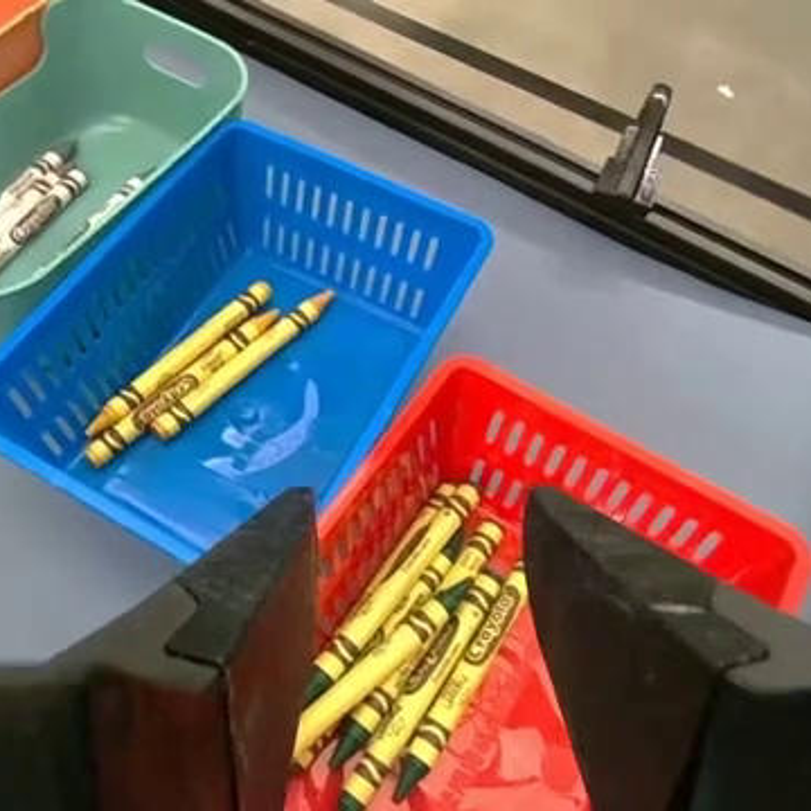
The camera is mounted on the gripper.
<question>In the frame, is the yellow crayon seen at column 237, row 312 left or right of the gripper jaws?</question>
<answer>Left.</answer>
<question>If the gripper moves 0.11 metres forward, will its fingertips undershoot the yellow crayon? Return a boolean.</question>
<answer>True</answer>
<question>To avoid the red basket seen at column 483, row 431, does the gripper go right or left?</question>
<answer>Left.</answer>
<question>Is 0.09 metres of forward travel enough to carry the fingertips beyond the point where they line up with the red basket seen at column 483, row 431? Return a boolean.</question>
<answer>False</answer>
